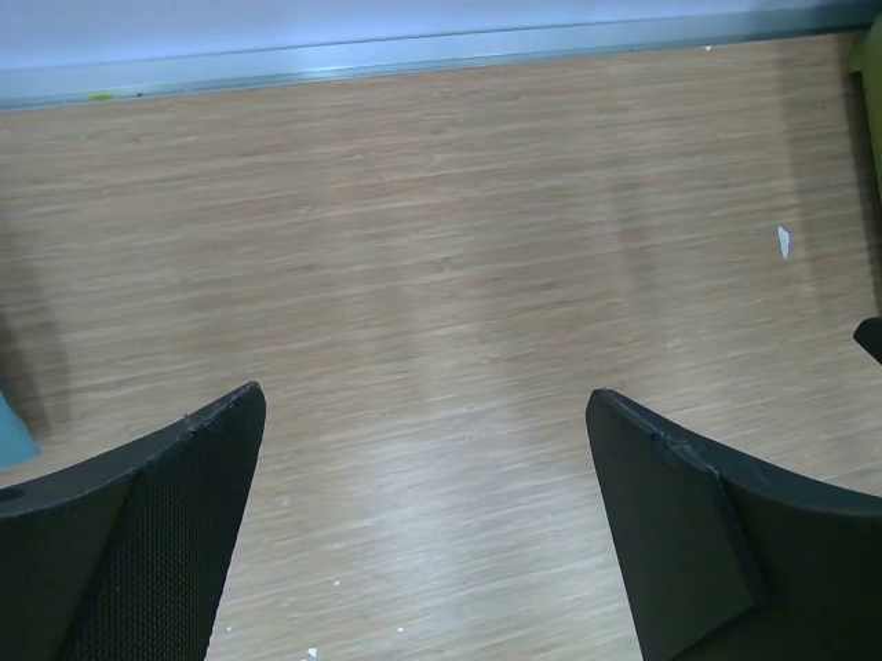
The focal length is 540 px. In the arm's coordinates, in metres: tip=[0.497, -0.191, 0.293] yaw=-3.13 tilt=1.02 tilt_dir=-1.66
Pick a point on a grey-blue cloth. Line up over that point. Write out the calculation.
Grey-blue cloth: at (19, 448)
Spot straight below the gripper: (378, 404)
Gap right in the picture ≈ -0.230 m
Gap up in the picture ≈ -0.027 m
Picture right, in the arm's axes = (cos(yaw), sin(yaw)) = (cos(-3.13), sin(-3.13)) = (-1.000, -0.012)
Picture up, in the arm's axes = (-sin(yaw), cos(yaw)) = (0.012, -1.000)
Move = gap right * picture right + gap up * picture up = -0.230 * (-1.000, -0.012) + (-0.027) * (0.012, -1.000) = (0.230, 0.030) m
Goal = tip + move = (0.497, -0.191) + (0.230, 0.030) = (0.727, -0.161) m
Distance to move = sqrt(0.230^2 + 0.030^2) = 0.232 m
Lined up before the move (within 0.02 m)? 0.232 >= 0.02, so no
